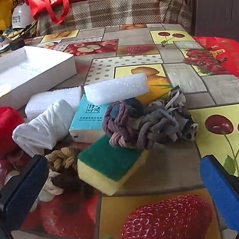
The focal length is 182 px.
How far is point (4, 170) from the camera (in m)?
0.18
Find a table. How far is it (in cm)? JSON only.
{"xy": [228, 86], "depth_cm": 27.4}
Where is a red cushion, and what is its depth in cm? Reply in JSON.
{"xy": [228, 60], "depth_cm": 59.4}
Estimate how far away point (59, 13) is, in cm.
74.3
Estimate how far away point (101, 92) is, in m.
0.16
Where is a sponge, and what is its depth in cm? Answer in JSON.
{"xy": [110, 164], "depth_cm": 14.1}
